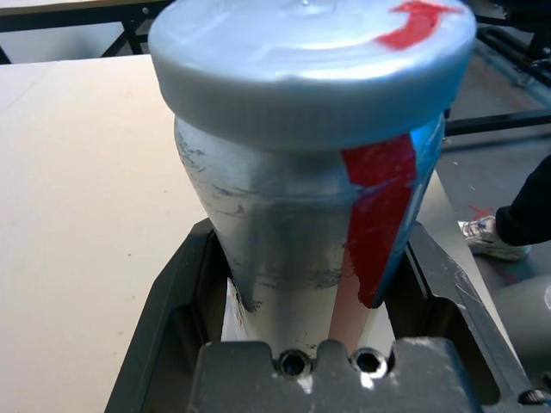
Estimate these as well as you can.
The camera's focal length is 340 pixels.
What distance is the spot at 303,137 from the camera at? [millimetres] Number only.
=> 59
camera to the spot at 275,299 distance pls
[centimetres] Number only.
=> 9.5
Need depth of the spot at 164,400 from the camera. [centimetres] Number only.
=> 7.4
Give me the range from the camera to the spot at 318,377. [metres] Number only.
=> 0.064
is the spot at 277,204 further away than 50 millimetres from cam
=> yes
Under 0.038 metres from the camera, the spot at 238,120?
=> no
